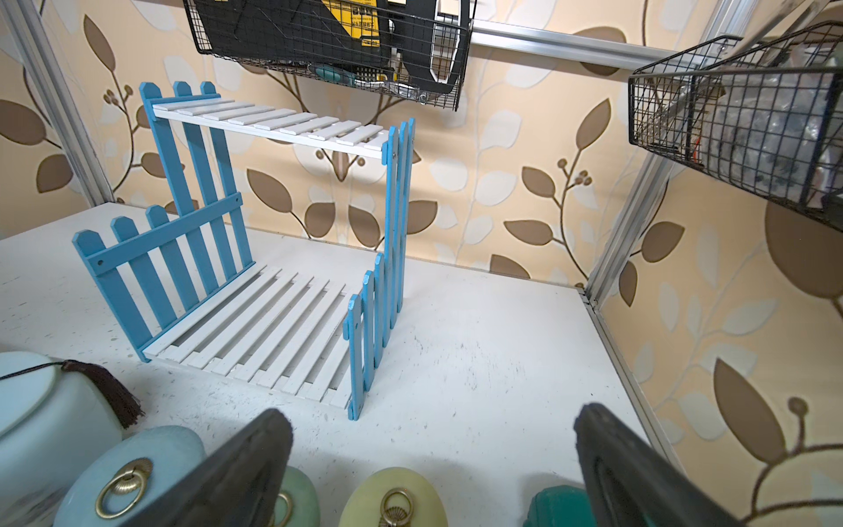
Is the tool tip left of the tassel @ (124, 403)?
nope

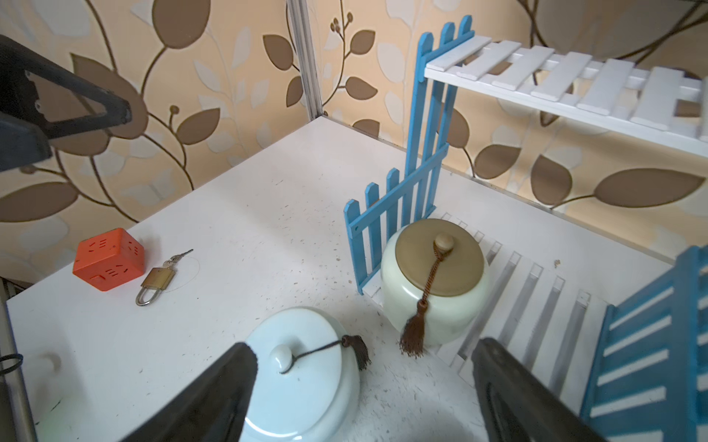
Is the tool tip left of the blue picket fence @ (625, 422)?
yep

